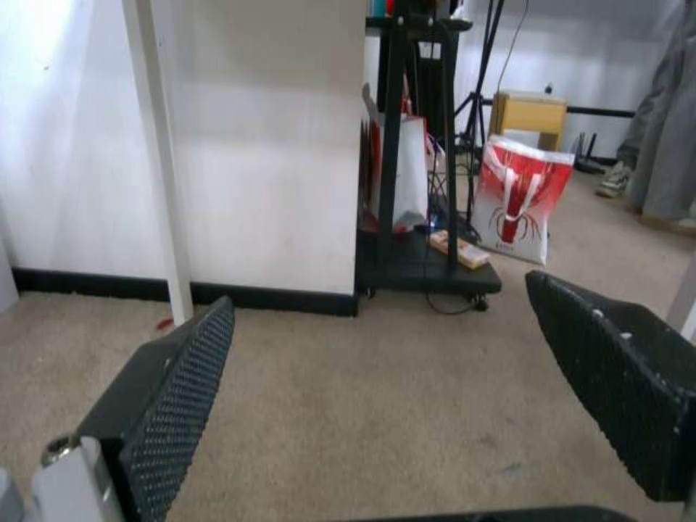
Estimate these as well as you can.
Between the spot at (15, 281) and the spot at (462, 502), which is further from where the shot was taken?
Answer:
The spot at (15, 281)
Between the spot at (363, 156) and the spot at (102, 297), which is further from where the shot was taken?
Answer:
The spot at (363, 156)
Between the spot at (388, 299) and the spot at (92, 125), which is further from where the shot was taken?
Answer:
The spot at (388, 299)
